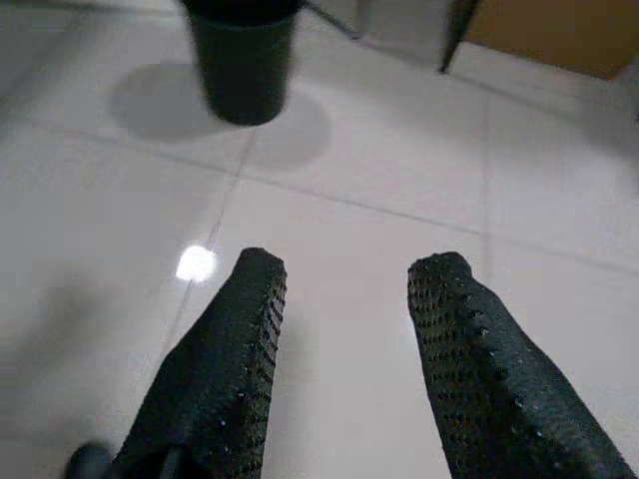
(1) Checking: how far is point column 148, row 301 from my camera right now? Round it. Tell me briefly.
Solution: Point column 148, row 301 sits 71 centimetres from the camera.
(2) Checking: how far is point column 315, row 193 from my camera right now? Round it. Tell me briefly.
Solution: Point column 315, row 193 sits 87 centimetres from the camera.
(3) Checking: how far is point column 164, row 132 from my camera right now? Round it. Tell me briefly.
Solution: Point column 164, row 132 sits 90 centimetres from the camera.
(4) Checking: how far is point column 352, row 374 from my camera right now? Round it. Tell me briefly.
Solution: Point column 352, row 374 sits 69 centimetres from the camera.
